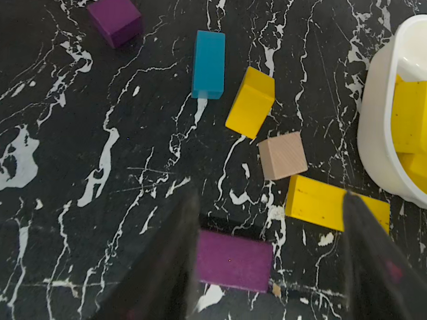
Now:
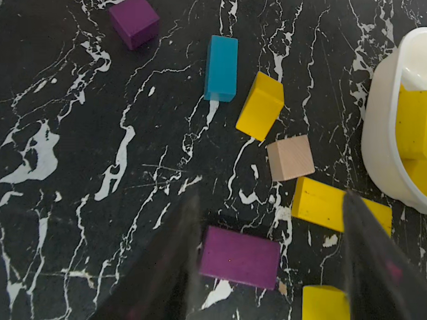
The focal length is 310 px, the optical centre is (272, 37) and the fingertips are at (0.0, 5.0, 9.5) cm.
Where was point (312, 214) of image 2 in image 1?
[306, 213]
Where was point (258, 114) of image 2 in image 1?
[248, 111]
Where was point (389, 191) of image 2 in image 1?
[386, 187]
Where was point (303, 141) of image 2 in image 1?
[295, 138]
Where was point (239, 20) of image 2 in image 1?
[227, 13]
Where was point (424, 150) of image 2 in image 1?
[422, 144]
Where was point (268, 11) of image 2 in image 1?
[258, 3]
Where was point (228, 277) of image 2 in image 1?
[219, 282]
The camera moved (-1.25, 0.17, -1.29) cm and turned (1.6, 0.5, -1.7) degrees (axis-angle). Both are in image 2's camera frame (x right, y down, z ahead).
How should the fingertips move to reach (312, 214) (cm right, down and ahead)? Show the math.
In image 1: (306, 213)
Lens distortion: small
Without the rotation = (306, 213) rotated by (-1.6, -0.5, 1.7) degrees = (298, 225)
Parallax in x = 298 − 312 = -14 px
Pixels from centre = 298 − 272 = 26 px
Depth = (focal length × move right − pixels from centre × move ahead) / parallax = (310 × (-1.25) − 26 × (-1.29)) / (-14) = (-387.5 − (-33.54)) / (-14) = -353.96 / (-14) = 25.3 cm
Right of the camera ≈ 3.3 cm
Down from the camera ≈ 13.6 cm
From the fingertips = (right, down, depth) − fingertips = (3.3, 13.6, 25.3) − (0.0, 5.0, 9.5) = (3.3, 8.6, 15.8) cm
Between the fingers? no
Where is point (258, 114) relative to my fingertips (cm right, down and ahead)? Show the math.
In image 1: (248, 111)
Lens distortion: small
Without the rotation = (248, 111) rotated by (-1.6, -0.5, 1.7) degrees = (243, 119)
Parallax in x = 243 − 258 = -15 px
Pixels from centre = 243 − 272 = -29 px
Depth = (focal length × move right − pixels from centre × move ahead) / parallax = (310 × (-1.25) − (-29) × (-1.29)) / (-15) = (-387.5 − 37.41) / (-15) = -424.91 / (-15) = 28.3 cm
Right of the camera ≈ -1.3 cm
Down from the camera ≈ 6.6 cm
From the fingertips = (right, down, depth) − fingertips = (-1.3, 6.6, 28.3) − (0.0, 5.0, 9.5) = (-1.3, 1.6, 18.8) cm
Between the fingers? no
